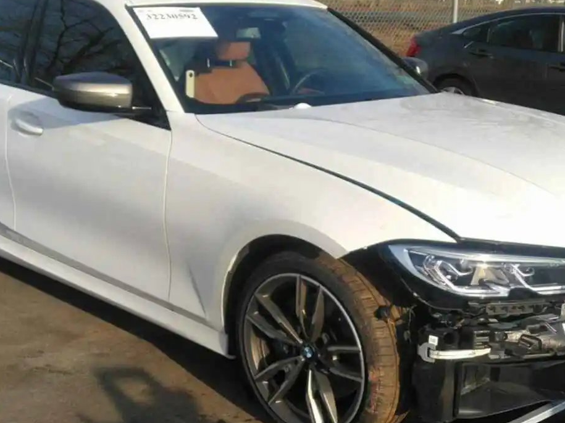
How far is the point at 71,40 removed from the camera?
4.23 metres

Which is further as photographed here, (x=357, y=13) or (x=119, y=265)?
(x=357, y=13)

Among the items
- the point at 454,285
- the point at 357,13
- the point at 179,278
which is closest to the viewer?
the point at 454,285

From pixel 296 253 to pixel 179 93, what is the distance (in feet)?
3.31

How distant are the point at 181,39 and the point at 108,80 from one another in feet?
1.58

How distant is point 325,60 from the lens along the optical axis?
170 inches

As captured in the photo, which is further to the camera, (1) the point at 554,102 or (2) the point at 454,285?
(1) the point at 554,102

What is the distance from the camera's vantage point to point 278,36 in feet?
14.0

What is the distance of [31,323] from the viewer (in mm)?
4536

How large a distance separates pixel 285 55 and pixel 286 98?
39 centimetres

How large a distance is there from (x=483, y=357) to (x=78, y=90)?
1912mm

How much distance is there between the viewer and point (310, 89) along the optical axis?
13.2ft

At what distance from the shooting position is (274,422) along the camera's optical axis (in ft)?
11.1

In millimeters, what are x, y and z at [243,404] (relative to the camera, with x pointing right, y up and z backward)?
(-162, -817, -3649)

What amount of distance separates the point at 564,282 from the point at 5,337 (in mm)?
2783

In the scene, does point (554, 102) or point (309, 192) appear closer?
point (309, 192)

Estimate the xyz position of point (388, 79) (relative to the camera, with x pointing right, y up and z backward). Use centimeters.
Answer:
(54, 67, -441)

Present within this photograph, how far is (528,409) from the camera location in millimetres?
3599

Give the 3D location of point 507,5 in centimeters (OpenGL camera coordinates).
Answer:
(389, 356, -1493)

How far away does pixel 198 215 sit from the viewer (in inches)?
134

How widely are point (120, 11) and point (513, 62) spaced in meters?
6.03

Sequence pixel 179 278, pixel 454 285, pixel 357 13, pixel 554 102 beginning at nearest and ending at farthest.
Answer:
1. pixel 454 285
2. pixel 179 278
3. pixel 554 102
4. pixel 357 13

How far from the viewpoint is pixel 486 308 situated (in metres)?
2.72
